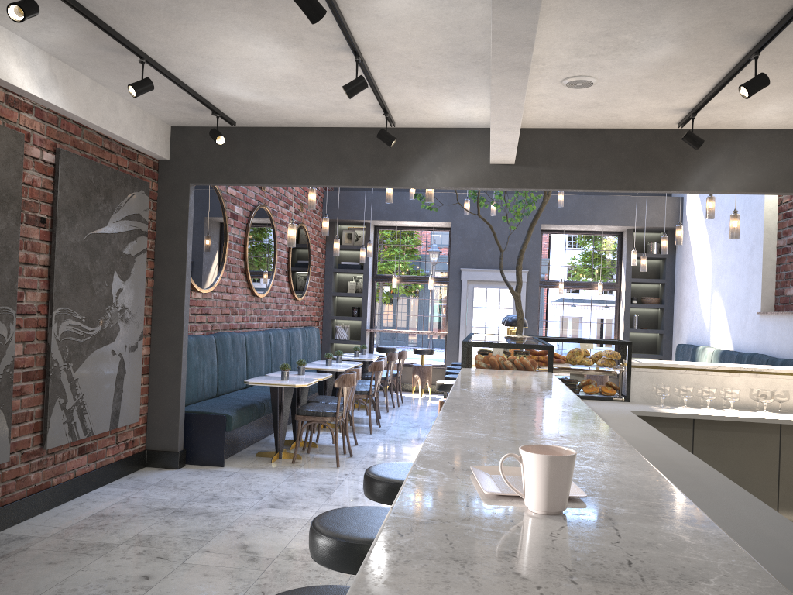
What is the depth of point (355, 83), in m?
4.072
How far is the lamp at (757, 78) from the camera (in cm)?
381.4
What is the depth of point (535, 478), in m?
1.145
